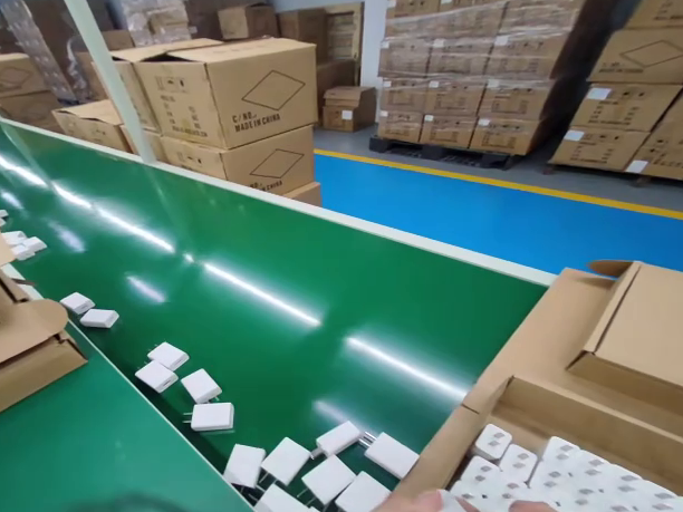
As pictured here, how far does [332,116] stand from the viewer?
3258 millimetres

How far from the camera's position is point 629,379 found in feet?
1.411

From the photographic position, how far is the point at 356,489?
0.347m

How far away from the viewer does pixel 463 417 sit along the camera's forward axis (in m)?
0.427

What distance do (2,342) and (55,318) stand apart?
6.0 cm

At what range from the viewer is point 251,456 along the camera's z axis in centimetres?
36.7

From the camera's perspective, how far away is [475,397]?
0.452 metres

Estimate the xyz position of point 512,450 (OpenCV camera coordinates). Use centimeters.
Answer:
(16.3, 25.1, 35.6)

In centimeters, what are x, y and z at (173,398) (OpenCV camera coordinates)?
(-23.5, 26.4, 44.7)

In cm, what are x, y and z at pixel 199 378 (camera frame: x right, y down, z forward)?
(-19.6, 22.4, 44.9)

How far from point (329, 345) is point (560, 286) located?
3.810 feet

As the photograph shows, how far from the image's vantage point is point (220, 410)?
0.414m

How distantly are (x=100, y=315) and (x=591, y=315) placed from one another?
30.57 inches

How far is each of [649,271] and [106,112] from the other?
1.908 m

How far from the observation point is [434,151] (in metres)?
2.705

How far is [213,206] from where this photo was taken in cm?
125.4
